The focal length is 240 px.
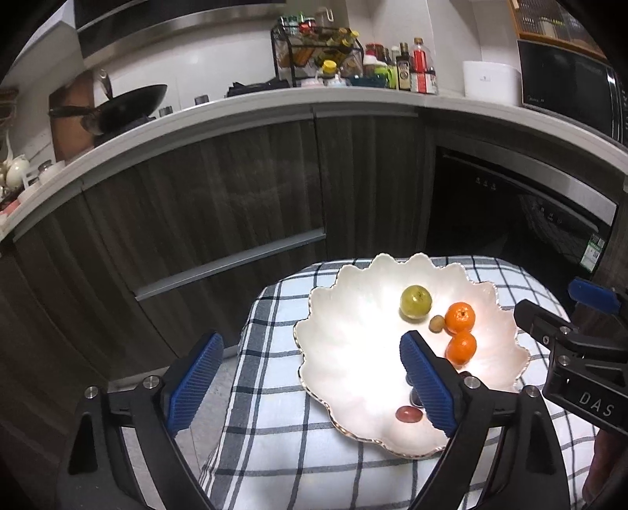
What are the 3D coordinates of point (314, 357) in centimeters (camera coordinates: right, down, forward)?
(0.4, 10.1, 25.5)

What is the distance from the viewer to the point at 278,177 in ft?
1.816

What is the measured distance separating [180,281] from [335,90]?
0.627 m

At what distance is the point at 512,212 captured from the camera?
1.506ft

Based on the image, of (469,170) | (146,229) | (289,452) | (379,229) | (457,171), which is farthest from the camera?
(379,229)

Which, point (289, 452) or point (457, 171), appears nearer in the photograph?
point (289, 452)

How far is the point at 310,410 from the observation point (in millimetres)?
242

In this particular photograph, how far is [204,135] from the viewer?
427 millimetres

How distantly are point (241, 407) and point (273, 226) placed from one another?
0.466m

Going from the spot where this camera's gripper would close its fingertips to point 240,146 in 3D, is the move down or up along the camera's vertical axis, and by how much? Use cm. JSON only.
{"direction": "up", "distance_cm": 30.6}

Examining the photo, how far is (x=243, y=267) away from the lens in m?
0.644

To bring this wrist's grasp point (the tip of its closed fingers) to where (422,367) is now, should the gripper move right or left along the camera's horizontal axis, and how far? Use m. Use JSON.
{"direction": "right", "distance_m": 0.045}

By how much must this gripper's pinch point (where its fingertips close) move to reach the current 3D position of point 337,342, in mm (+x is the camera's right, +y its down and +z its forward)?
(35, 61, 168)

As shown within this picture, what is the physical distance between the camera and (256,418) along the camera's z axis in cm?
23.5

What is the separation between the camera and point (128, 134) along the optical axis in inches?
13.03

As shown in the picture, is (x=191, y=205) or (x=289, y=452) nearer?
(x=289, y=452)

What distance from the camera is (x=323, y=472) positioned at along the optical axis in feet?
0.592

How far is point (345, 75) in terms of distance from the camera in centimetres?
72.8

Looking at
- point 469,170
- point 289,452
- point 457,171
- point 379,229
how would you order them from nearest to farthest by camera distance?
point 289,452 → point 469,170 → point 457,171 → point 379,229

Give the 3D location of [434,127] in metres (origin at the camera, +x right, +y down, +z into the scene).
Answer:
(0.390, -0.441, 0.594)

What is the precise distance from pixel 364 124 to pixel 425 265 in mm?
436

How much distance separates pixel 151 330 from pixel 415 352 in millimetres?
775

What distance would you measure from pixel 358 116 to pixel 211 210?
445mm

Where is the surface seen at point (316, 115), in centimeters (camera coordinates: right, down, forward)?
(1.4, -36.6, 49.7)

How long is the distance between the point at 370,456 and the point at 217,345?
212 millimetres

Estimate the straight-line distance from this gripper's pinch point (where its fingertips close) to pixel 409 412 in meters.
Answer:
0.175

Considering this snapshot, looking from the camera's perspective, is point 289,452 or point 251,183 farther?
point 251,183
